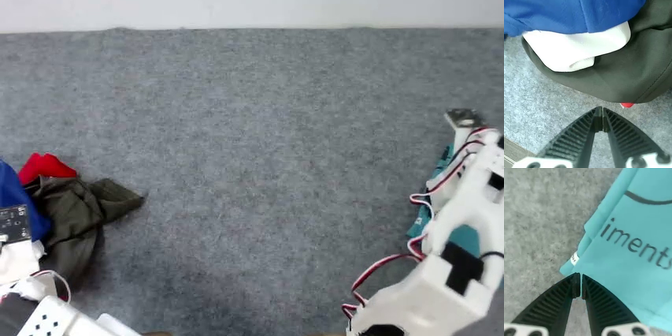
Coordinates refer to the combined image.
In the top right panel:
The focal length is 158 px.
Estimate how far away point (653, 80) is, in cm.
13.7
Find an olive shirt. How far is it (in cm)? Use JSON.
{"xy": [653, 66], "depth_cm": 13.5}
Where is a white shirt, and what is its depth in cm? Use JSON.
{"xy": [573, 49], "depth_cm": 13.4}
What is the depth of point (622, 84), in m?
0.141
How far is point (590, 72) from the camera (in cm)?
15.0
